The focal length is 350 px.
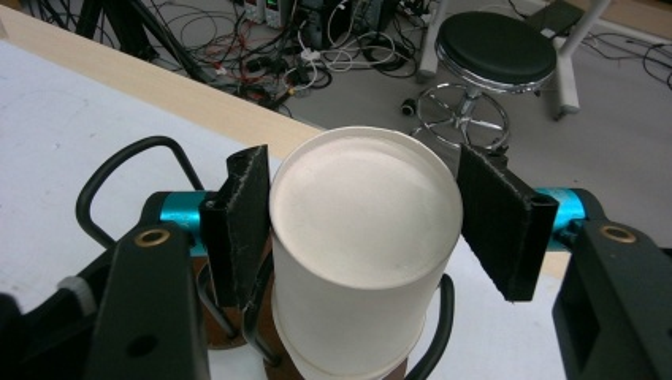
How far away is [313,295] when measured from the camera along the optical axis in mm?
93

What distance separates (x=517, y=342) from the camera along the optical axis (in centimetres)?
27.4

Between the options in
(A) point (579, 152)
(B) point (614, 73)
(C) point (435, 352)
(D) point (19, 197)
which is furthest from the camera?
(B) point (614, 73)

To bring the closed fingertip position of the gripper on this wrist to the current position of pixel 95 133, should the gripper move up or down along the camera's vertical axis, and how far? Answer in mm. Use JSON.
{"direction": "up", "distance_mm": 66}

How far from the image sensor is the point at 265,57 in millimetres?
1468

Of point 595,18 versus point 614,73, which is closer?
point 595,18

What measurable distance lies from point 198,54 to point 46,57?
112.7cm

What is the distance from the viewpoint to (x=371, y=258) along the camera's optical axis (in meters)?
0.089

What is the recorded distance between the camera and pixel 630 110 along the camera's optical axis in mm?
1482

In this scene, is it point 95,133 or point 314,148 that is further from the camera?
point 95,133

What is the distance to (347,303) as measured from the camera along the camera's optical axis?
89mm

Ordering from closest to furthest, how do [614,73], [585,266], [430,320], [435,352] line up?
[585,266], [435,352], [430,320], [614,73]

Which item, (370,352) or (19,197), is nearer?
(370,352)

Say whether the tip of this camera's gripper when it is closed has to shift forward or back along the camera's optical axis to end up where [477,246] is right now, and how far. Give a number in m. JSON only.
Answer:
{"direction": "back", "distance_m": 0.017}

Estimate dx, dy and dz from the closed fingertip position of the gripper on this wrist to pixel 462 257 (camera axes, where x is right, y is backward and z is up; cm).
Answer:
(10.6, -20.1, -5.6)

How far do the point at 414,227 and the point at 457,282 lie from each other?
233 mm

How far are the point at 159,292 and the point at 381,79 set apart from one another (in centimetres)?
152.1

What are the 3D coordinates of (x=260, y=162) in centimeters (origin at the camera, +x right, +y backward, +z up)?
(-2.1, -9.8, 0.8)

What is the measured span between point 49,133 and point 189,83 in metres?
0.161

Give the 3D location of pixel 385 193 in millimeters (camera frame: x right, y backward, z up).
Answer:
(15, -100, -1)

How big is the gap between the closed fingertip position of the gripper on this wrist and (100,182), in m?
0.149

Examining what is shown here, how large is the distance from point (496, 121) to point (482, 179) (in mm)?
1419

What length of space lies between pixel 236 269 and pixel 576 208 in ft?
0.261

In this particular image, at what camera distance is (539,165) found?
4.138 ft

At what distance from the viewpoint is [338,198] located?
0.099 m

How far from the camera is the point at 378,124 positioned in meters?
1.333

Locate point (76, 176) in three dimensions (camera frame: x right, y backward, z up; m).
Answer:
(-0.251, -0.332, 0.012)
